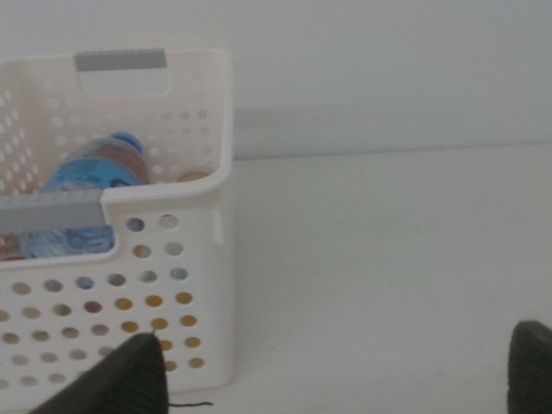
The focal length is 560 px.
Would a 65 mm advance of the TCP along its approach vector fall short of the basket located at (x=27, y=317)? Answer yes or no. yes
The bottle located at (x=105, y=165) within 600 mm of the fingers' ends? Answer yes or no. yes
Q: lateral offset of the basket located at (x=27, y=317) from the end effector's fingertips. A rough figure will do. 152 mm to the left
